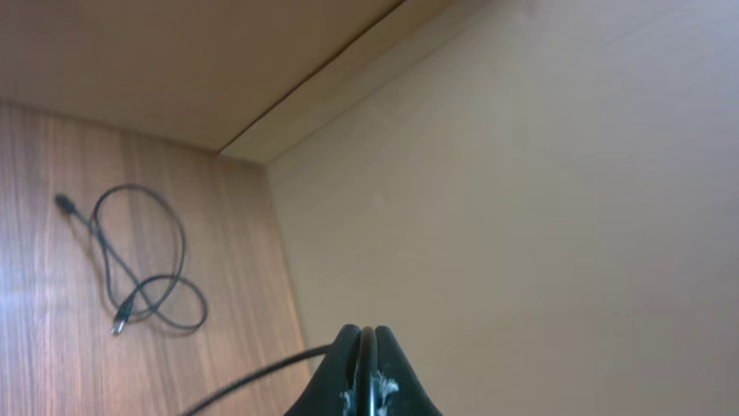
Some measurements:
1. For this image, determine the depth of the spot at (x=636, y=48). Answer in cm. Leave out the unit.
43.9
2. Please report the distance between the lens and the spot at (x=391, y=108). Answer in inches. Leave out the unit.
24.7
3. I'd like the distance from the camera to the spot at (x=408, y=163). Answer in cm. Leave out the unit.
60.5
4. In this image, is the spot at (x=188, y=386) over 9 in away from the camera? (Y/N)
Y
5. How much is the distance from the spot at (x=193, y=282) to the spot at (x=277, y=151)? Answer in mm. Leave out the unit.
300
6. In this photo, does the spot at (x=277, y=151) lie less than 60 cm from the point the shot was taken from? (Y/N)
N
